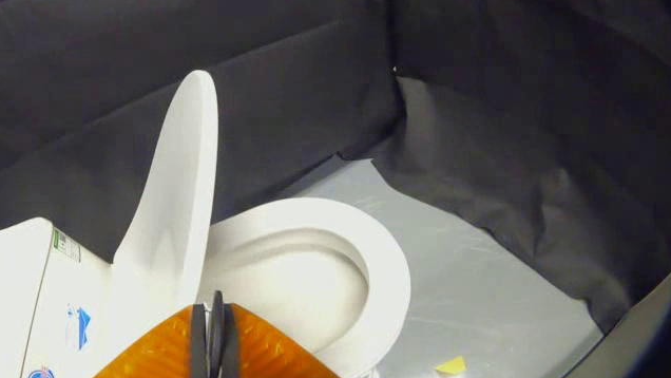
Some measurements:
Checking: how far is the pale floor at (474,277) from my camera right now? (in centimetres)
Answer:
About 99.6 cm
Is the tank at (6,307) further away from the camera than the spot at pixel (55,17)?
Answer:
No
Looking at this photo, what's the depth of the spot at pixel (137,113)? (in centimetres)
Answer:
About 70.7 cm
